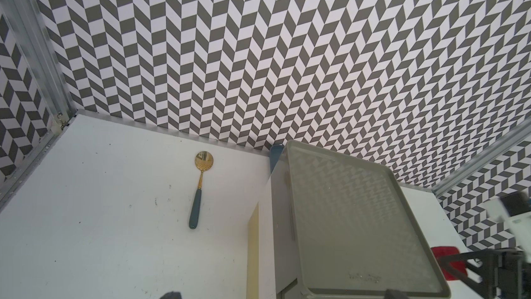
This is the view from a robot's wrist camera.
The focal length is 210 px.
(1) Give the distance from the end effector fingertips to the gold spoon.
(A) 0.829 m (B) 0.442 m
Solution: B
